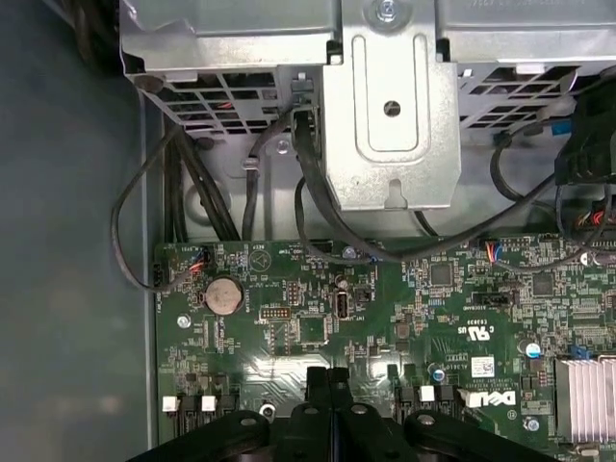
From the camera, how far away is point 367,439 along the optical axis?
0.093 meters

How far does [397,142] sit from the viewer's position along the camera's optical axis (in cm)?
13.5

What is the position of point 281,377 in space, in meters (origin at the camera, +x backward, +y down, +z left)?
(-0.214, 0.080, 0.014)

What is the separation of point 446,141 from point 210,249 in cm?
13.8

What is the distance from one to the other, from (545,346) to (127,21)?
25.7 centimetres

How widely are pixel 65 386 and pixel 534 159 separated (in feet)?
0.873

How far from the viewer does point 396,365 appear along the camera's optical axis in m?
0.215

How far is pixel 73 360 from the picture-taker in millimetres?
143

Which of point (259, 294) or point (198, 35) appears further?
point (259, 294)

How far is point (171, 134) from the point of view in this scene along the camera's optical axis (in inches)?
7.97

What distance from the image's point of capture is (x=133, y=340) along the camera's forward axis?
195 millimetres

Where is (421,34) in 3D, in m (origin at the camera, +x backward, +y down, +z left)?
(-0.135, -0.072, -0.041)

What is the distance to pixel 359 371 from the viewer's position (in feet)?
0.703

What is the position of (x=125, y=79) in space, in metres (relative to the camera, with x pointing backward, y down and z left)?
(-0.191, -0.079, 0.091)

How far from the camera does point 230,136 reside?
22.5 cm

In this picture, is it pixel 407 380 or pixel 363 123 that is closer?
pixel 363 123

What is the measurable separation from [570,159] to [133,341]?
0.733 ft

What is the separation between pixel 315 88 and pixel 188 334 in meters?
0.149

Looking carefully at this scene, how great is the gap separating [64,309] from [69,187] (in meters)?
0.046

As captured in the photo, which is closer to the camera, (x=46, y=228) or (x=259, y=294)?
(x=46, y=228)

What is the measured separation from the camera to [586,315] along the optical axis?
0.705 ft
